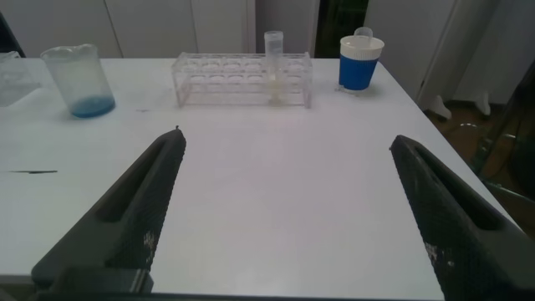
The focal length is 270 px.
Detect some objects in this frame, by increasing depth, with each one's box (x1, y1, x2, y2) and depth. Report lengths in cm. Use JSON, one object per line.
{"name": "clear plastic beaker", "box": [41, 44, 115, 118], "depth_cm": 42.1}
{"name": "plastic test tube", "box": [264, 31, 283, 80], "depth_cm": 45.4}
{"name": "blue and white cup", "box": [339, 28, 385, 92], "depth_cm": 47.4}
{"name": "clear plastic container", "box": [171, 53, 312, 108], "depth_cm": 51.4}

